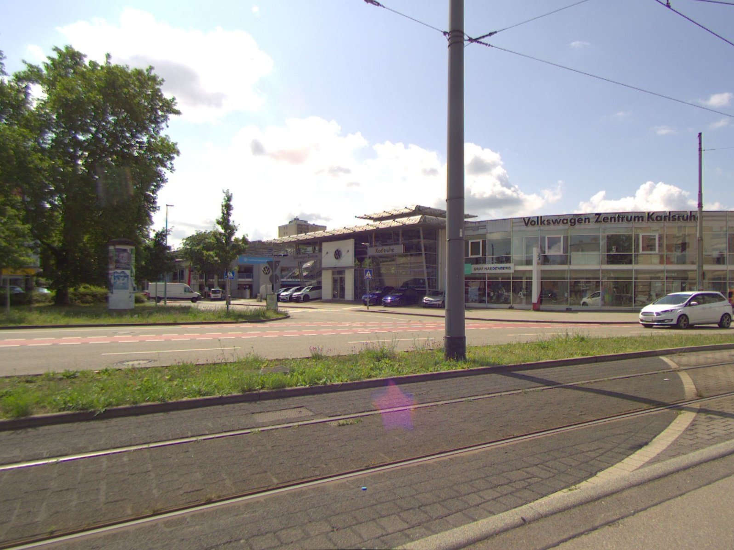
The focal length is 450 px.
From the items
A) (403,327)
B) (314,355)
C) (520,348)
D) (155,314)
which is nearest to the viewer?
(314,355)

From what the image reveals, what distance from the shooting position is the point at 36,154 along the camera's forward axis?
28.9 metres

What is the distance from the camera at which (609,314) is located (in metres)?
26.7

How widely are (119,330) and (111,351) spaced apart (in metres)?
6.03

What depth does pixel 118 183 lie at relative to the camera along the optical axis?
29586 millimetres

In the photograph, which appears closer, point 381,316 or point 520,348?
point 520,348

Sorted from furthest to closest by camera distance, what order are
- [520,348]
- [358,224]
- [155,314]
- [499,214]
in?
[358,224]
[499,214]
[155,314]
[520,348]

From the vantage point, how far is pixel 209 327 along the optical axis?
1674 centimetres

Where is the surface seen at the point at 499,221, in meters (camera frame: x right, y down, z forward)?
(11.24, -4.32, 38.30)

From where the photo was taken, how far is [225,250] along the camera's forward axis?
81.5ft

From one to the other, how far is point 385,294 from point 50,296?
27423 millimetres

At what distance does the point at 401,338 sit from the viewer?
12915mm

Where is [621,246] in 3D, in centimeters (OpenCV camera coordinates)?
(2251, -239, 4009)

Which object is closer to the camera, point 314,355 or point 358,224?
point 314,355

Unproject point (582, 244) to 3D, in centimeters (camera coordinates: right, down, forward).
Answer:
(1827, -244, 3844)

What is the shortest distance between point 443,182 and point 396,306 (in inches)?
1007

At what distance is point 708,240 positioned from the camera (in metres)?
34.4

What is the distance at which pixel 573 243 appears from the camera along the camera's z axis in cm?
3918

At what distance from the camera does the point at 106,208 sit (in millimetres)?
30527

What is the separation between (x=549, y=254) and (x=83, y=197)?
36634 millimetres

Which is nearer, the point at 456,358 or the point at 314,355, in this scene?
the point at 456,358

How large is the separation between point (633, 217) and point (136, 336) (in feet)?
114

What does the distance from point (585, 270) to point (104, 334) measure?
33874mm
